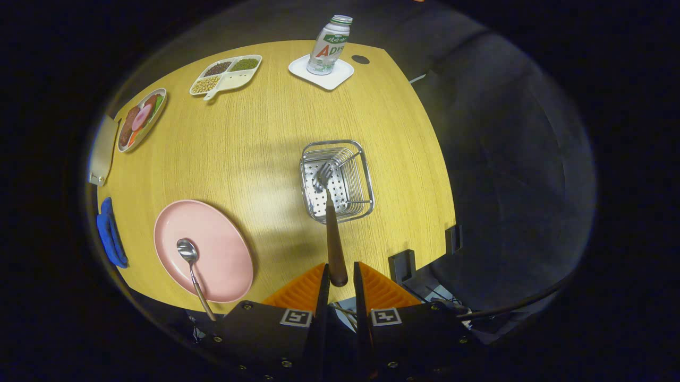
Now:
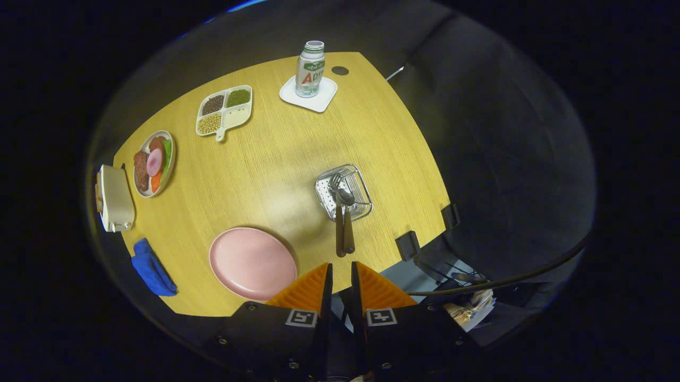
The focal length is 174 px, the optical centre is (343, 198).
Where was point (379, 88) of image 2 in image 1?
[398, 83]
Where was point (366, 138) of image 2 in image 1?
[375, 128]
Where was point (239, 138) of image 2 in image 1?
[229, 102]
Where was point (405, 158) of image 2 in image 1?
[415, 160]
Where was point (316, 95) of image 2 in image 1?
[329, 74]
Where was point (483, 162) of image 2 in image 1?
[493, 184]
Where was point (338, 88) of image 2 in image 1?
[354, 72]
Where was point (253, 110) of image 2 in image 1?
[255, 77]
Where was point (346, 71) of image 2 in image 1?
[367, 61]
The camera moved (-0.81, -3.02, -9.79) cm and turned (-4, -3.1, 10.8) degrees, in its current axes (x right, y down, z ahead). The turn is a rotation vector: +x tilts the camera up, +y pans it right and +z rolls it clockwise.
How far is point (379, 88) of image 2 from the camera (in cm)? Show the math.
Same point in image 1: (398, 83)
Lens distortion: too large to triangulate
Depth by eye ≈ 45.6 cm
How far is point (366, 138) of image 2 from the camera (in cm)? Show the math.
Same point in image 1: (375, 128)
Lens distortion: too large to triangulate
Depth by eye ≈ 42.2 cm
